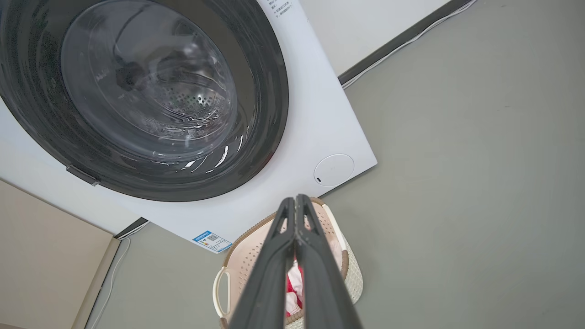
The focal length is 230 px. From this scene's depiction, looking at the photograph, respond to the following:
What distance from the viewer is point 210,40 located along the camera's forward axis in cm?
36.3

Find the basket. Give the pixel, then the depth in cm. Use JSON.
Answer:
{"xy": [247, 256], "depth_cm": 55.4}

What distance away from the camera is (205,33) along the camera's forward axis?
1.141ft
